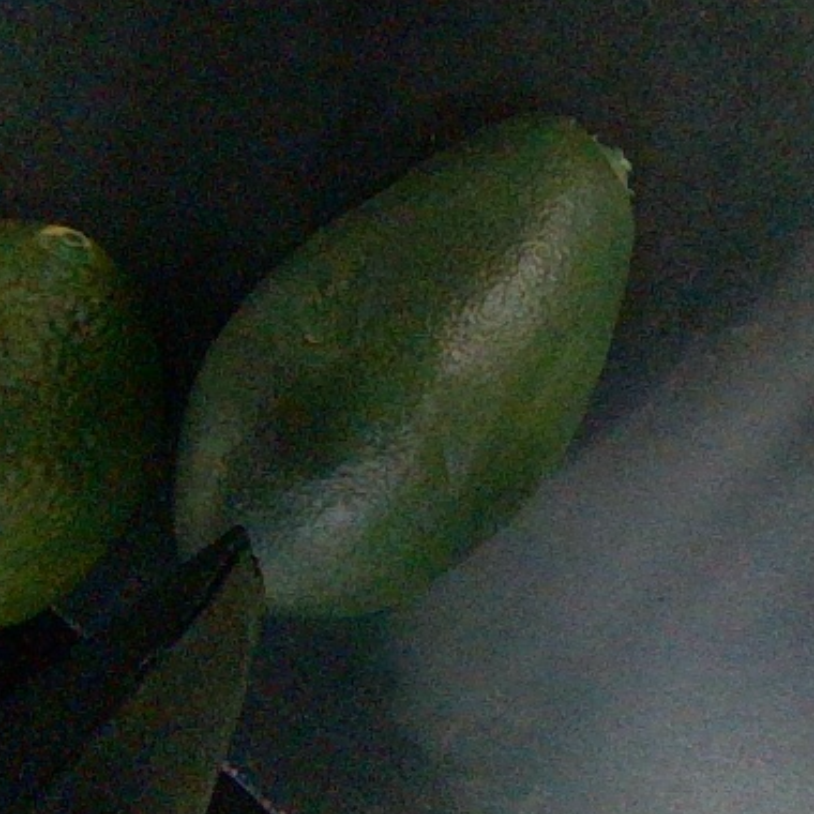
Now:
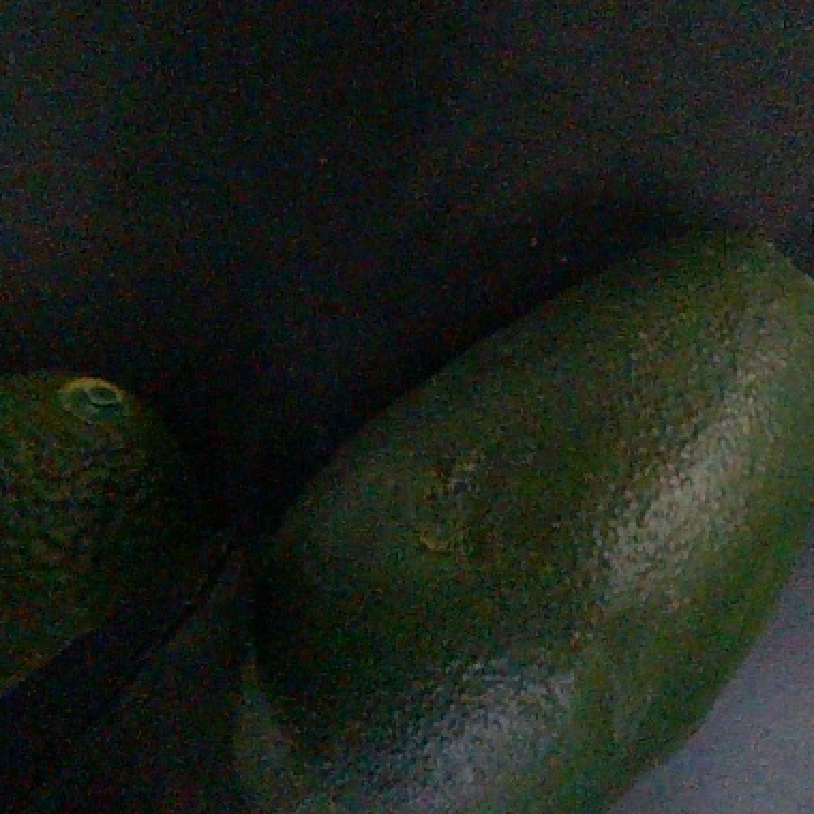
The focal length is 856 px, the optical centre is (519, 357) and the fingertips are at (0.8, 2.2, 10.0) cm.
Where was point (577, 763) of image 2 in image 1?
[421, 494]
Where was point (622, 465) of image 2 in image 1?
[448, 275]
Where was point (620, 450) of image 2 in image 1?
[448, 263]
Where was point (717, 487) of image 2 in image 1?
[518, 290]
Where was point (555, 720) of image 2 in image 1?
[401, 460]
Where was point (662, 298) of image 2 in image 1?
[486, 157]
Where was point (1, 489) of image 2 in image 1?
out of view
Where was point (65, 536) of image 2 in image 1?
[42, 339]
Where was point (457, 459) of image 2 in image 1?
[333, 278]
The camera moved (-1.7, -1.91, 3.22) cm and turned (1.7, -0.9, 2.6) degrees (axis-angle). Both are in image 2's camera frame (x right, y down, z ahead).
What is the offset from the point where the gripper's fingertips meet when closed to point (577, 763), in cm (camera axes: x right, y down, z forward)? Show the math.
Match in image 1: (421, 494)
Lens distortion: small
With the camera's turn undone = (421, 494) rotated by (-1.7, 0.9, -2.6) degrees = (441, 524)
Shift in y = 524 - 763 = -239 px
Pixels from centre = 524 - 357 = 167 px
Depth = (focal length * move down - pixels from centre * move ahead) / shift = (856 * (-1.91) - 167 * 3.22) / (-239) = (-1634.96 - 537.74) / (-239) = -2172.7 / (-239) = 9.1 cm
Right of the camera = (x - centre x) * depth / focal length = (577 - 519) * 9.1 / 856 = 0.6 cm
Down from the camera = (y - centre y) * depth / focal length = (763 - 357) * 9.1 / 856 = 4.3 cm
Offset = (right, down, depth) - fingertips = (0.6, 4.3, 9.1) - (0.8, 2.2, 10.0) = (-0.2, 2.1, -0.9) cm
If I closed now, would that point be between the fingertips? maybe
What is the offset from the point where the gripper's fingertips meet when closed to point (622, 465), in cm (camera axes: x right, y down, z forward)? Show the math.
Match in image 1: (448, 275)
Lens distortion: small
With the camera's turn undone = (448, 275) rotated by (-1.7, 0.9, -2.6) degrees = (459, 304)
Shift in x = 459 - 622 = -163 px
Pixels from centre = 459 - 519 = -60 px
Depth = (focal length * move right - pixels from centre * move ahead) / shift = (856 * (-1.7) - (-60) * 3.22) / (-163) = (-1455.2 - (-193.2)) / (-163) = -1262 / (-163) = 7.7 cm
Right of the camera = (x - centre x) * depth / focal length = (622 - 519) * 7.7 / 856 = 0.9 cm
Down from the camera = (y - centre y) * depth / focal length = (465 - 357) * 7.7 / 856 = 1.0 cm
Offset = (right, down, depth) - fingertips = (0.9, 1.0, 7.7) - (0.8, 2.2, 10.0) = (0.1, -1.2, -2.3) cm
If I closed now, would that point be between the fingertips? no
